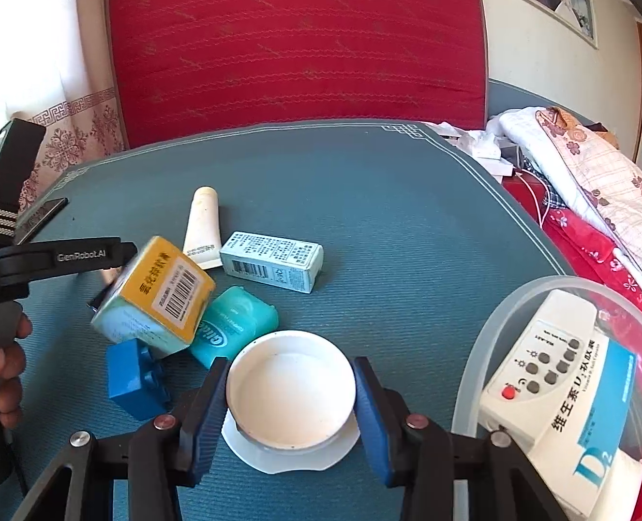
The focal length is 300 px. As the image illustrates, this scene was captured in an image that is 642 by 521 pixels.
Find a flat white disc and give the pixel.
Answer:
(295, 459)

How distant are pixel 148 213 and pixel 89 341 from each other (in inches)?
6.51

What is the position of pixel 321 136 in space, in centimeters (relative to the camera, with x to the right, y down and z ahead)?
(0.5, -19.7, 44.3)

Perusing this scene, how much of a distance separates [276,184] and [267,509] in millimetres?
290

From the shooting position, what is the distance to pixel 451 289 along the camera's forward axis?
192 millimetres

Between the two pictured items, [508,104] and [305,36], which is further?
[508,104]

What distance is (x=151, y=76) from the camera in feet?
2.828

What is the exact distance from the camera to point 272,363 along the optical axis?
109 millimetres

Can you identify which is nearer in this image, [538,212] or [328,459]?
[328,459]

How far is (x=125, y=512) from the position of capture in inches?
2.96

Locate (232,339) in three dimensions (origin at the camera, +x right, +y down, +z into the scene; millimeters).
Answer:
(-45, 41, 145)

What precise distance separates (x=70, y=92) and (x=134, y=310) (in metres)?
0.946

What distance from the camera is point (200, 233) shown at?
0.709 ft

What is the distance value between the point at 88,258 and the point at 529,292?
24.6 cm

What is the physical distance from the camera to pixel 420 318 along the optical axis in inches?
6.82

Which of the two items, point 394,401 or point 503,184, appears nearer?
point 394,401

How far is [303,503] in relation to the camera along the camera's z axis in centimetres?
9.5

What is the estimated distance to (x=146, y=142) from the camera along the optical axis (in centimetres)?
99.5
